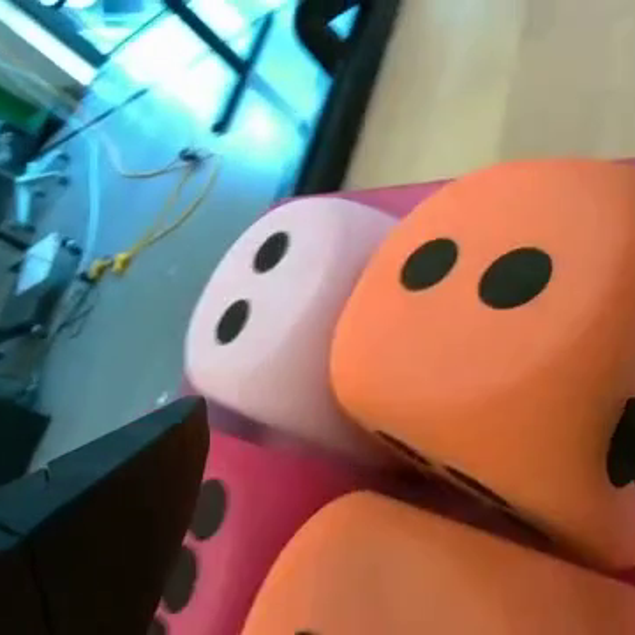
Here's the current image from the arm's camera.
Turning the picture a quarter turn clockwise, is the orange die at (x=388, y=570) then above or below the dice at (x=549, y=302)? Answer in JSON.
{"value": "above"}

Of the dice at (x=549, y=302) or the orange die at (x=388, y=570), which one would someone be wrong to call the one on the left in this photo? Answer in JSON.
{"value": "the dice"}

